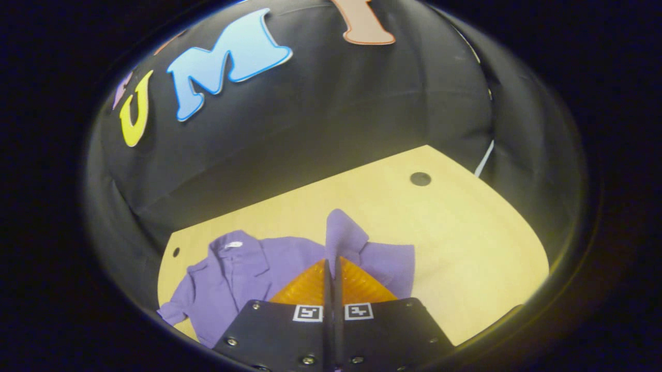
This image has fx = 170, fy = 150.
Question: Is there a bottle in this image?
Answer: no

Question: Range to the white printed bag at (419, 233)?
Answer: no white printed bag in this image

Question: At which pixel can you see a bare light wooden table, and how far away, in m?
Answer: (466, 243), 0.181 meters

